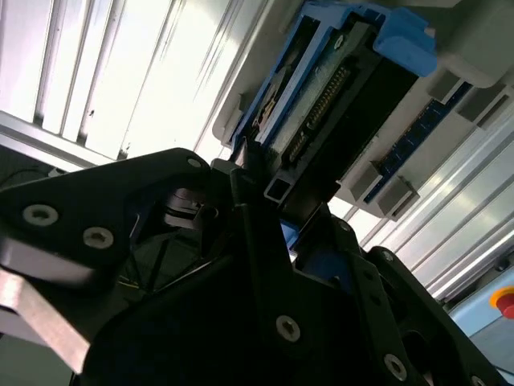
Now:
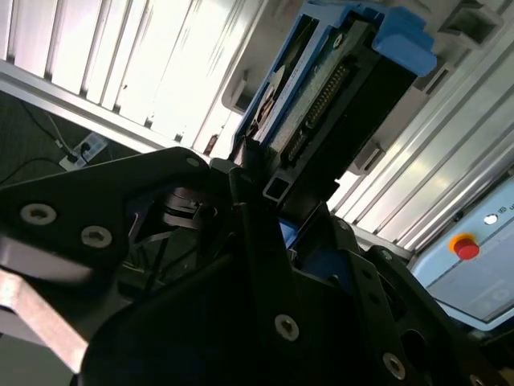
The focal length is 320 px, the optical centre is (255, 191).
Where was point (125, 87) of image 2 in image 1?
[92, 113]
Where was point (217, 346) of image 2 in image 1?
on the gripper
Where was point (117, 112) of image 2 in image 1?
[83, 144]
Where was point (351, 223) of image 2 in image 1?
hidden
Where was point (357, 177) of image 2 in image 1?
[381, 219]
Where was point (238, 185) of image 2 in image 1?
on the gripper
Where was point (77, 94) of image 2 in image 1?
[30, 122]
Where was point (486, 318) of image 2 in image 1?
out of view
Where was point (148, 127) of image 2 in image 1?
hidden
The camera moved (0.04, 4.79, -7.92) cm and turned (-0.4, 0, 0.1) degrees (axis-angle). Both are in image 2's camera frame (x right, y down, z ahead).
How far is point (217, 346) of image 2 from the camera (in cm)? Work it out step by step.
In image 1: it moves with the camera, so can't triangulate
Estimated depth ≈ 6.2 cm
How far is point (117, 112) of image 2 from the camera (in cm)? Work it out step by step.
In image 1: (83, 144)
Lens distortion: small
With the camera's turn undone = (83, 144) rotated by (0.4, 0, -0.1) degrees = (83, 142)
Shift in x = 83 - 117 = -34 px
Pixels from centre = 83 - 255 = -172 px
Depth = (focal length * move right - pixels from centre * move ahead) / shift = (320 * 0.04 - (-172) * (-7.92)) / (-34) = (12.8 - 1362.24) / (-34) = -1349.44 / (-34) = 39.7 cm
